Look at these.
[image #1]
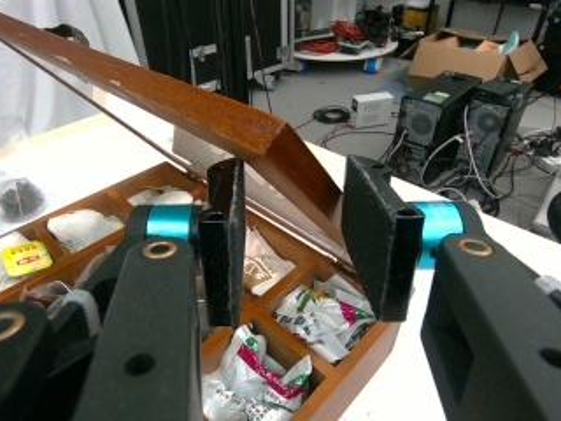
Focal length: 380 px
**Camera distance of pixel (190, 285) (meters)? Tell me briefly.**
The distance from the camera to pixel (190, 285) is 0.06m.

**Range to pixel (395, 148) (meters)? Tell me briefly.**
From the lens, pixel (395, 148) is about 1.57m away.

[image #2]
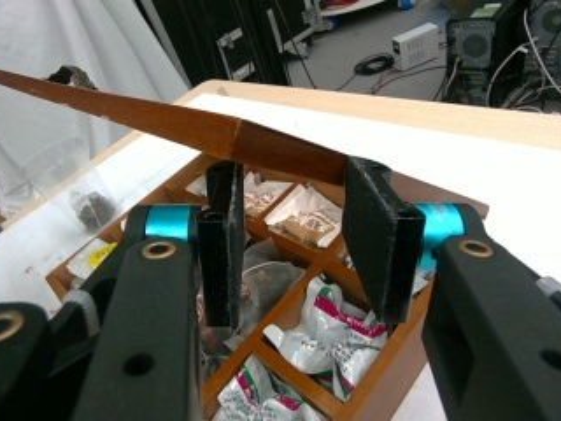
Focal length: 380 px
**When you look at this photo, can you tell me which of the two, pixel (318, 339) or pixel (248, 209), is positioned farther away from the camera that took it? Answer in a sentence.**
Of pixel (318, 339) and pixel (248, 209), the more remote from the camera is pixel (248, 209).

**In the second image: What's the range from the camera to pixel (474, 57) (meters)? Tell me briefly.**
Pixel (474, 57) has a depth from the camera of 1.37m.

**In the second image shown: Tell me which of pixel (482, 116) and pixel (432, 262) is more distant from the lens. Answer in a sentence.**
Depth comparison of pixel (482, 116) and pixel (432, 262): the farther is pixel (482, 116).

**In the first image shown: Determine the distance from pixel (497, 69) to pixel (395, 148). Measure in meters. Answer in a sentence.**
The segment joining pixel (497, 69) and pixel (395, 148) has a length of 0.99m.

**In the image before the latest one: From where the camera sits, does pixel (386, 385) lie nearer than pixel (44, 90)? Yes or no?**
Yes.

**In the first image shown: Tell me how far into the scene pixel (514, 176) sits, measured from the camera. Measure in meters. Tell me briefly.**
Measured from the camera, pixel (514, 176) is 1.65m away.

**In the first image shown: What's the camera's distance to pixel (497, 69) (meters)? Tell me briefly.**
The distance between the lens and pixel (497, 69) is 2.07m.

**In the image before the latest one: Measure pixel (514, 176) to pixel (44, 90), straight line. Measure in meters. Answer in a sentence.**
A straight line from pixel (514, 176) to pixel (44, 90) would be 2.02m long.

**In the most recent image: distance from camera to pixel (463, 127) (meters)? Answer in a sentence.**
From the look of it, pixel (463, 127) is 0.38m from the camera.

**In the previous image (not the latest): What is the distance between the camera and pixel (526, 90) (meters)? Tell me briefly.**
Measured from the camera, pixel (526, 90) is 1.53m away.

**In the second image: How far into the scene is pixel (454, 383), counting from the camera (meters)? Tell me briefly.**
The estimated depth of pixel (454, 383) from the camera is 0.07m.

